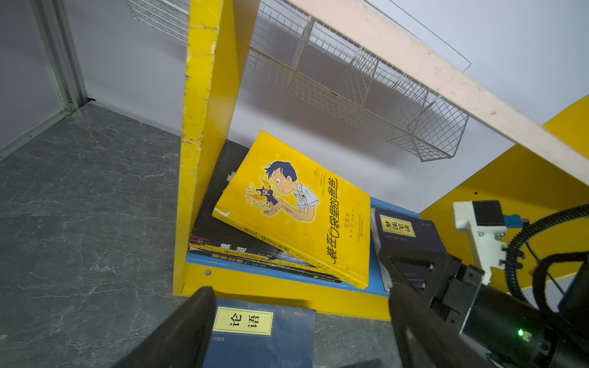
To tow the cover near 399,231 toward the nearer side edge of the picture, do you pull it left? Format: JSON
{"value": "no"}

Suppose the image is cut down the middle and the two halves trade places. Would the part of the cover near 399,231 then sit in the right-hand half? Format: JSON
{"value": "no"}

